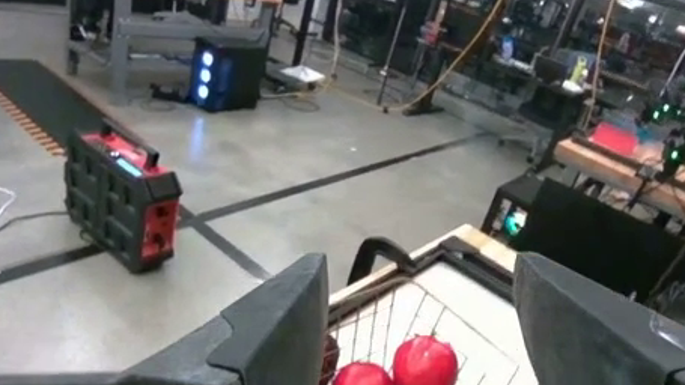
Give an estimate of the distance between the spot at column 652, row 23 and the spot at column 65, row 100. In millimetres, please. 4978 millimetres
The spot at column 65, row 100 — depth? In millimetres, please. Roughly 3103 millimetres.
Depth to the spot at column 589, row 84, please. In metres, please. Maybe 4.46 metres.
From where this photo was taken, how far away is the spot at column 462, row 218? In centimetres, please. It's roughly 320 centimetres from the lens.
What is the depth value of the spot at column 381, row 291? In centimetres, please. It's roughly 75 centimetres from the lens.
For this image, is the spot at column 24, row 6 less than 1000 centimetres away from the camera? Yep.
